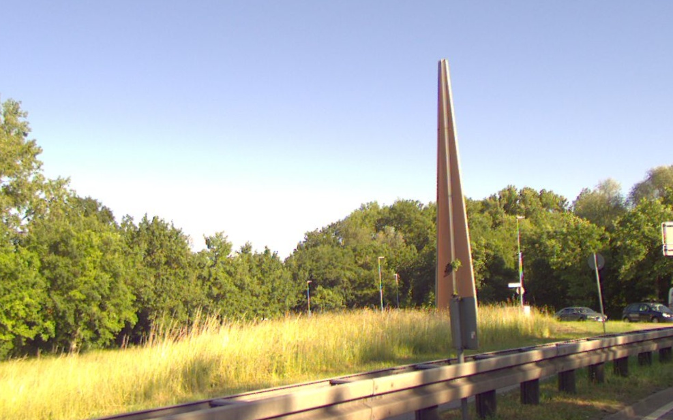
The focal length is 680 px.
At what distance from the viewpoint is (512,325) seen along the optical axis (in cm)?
2257

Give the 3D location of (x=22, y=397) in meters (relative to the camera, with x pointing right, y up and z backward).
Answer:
(-4.85, -2.78, -9.66)

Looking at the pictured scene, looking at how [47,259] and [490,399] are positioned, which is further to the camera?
[47,259]

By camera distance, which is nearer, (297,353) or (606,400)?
(606,400)

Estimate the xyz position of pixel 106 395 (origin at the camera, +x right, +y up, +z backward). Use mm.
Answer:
(-3439, -2668, -9603)

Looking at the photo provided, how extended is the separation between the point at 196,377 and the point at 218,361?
641 millimetres

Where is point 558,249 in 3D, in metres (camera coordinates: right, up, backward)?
(23.97, -4.43, -79.89)

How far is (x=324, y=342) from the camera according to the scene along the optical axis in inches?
662

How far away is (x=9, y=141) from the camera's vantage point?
73.1 meters

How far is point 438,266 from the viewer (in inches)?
1272

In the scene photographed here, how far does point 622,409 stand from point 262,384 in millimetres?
5077

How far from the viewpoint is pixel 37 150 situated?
2907 inches

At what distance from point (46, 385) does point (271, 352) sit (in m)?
4.62

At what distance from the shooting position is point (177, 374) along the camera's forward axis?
10871 mm

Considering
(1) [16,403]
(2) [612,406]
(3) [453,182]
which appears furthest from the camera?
(3) [453,182]

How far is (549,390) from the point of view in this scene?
9.16m

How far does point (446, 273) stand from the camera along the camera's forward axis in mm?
32218

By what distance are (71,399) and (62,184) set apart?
237ft

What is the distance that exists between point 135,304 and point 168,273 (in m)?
5.07

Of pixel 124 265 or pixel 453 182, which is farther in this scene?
pixel 124 265

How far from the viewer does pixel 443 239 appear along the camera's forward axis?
32327mm

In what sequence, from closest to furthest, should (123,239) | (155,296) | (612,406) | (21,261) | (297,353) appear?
1. (612,406)
2. (297,353)
3. (21,261)
4. (123,239)
5. (155,296)

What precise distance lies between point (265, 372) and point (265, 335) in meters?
3.19
